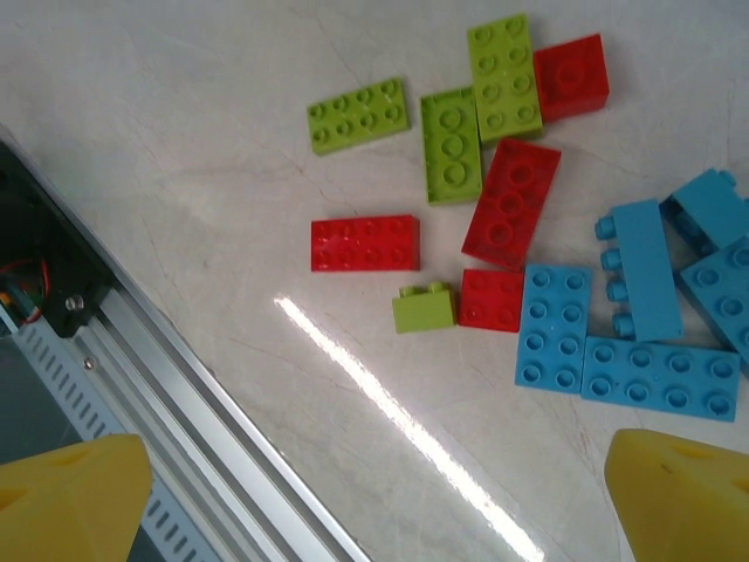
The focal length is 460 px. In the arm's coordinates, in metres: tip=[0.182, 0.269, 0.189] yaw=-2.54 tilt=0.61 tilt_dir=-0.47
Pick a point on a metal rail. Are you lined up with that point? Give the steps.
Metal rail: at (153, 353)
Where the gripper would land if lowered straight down: (474, 362)
Error right in the picture ≈ -0.239 m
Error up in the picture ≈ 0.000 m
Picture right, in the arm's axes = (cos(yaw), sin(yaw)) = (cos(-2.54), sin(-2.54)) = (-0.824, -0.566)
Picture up, in the arm's axes = (-sin(yaw), cos(yaw)) = (0.566, -0.824)
Move = error right × picture right + error up × picture up = -0.239 × (-0.824, -0.566) + 0.000 × (0.566, -0.824) = (0.197, 0.135) m
Target = tip + move = (0.182, 0.269) + (0.197, 0.135) = (0.379, 0.404) m
Distance to move = √(0.197² + 0.135²) = 0.239 m
Lined up (within 0.02 m)? 0.239 ≥ 0.02, so no
